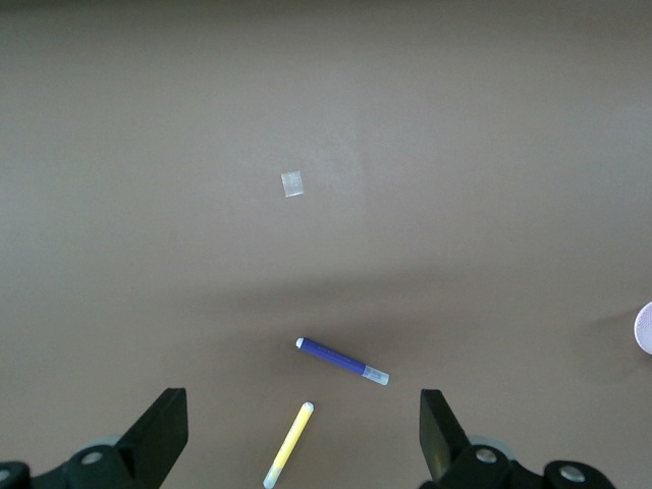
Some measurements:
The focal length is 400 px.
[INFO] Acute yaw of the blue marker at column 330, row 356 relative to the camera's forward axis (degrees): 63°
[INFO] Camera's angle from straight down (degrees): 5°
